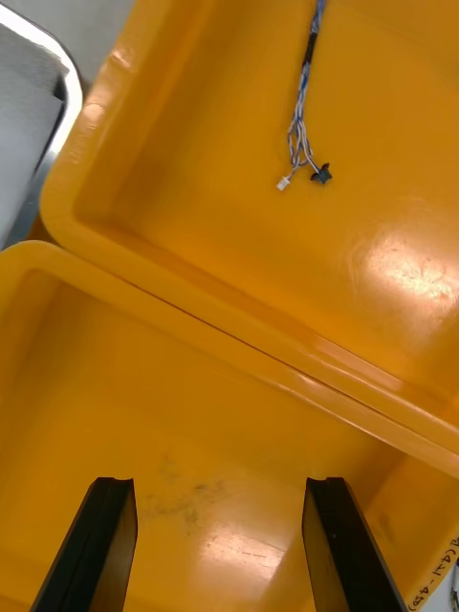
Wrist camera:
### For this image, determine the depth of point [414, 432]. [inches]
9.1

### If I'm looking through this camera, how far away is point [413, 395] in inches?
10.2

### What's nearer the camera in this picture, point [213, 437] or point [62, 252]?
point [62, 252]

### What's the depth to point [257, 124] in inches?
9.9

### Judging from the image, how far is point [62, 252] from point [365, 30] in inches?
9.5

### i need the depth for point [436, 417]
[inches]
9.1

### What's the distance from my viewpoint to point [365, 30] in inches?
9.7

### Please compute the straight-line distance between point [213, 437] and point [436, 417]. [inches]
6.1

